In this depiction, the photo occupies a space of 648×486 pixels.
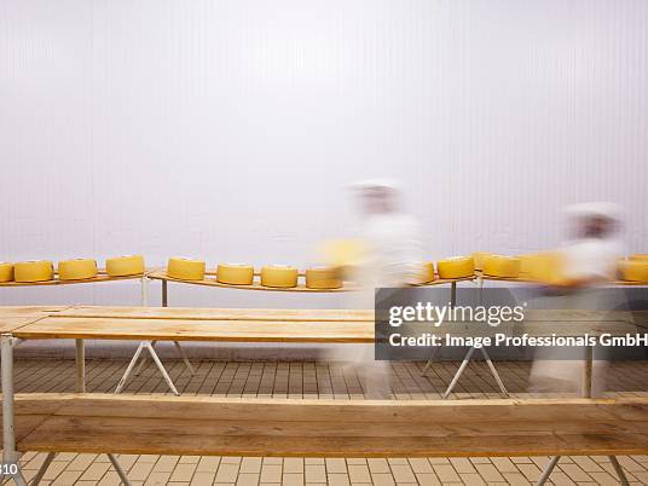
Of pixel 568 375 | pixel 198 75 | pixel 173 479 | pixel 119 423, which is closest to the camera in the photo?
pixel 119 423

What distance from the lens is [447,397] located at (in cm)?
455

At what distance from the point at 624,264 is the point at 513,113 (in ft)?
6.03

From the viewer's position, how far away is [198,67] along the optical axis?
228 inches

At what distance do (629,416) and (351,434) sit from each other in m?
1.18

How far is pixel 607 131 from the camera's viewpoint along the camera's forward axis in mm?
6115

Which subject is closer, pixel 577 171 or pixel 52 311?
pixel 52 311

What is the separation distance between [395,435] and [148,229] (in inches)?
167

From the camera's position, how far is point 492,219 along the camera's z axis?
604cm

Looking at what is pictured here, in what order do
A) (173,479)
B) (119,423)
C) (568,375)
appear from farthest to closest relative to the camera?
(568,375), (173,479), (119,423)

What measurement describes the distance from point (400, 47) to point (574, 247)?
10.4 feet

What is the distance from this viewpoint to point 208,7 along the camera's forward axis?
18.9ft

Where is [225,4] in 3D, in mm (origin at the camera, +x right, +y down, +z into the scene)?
(-970, -2349, 5777)

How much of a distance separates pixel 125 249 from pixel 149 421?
3792 mm

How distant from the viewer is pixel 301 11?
5.81m

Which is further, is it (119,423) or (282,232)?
(282,232)

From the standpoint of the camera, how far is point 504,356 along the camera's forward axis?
234 inches

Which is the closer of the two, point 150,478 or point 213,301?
point 150,478

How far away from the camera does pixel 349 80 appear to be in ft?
19.3

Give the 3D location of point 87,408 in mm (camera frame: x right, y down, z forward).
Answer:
(-1003, 700, 2476)

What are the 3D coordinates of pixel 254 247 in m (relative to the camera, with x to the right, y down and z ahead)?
(-0.70, 0.04, 5.92)

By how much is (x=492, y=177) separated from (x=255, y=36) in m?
2.76

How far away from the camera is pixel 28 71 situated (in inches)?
226
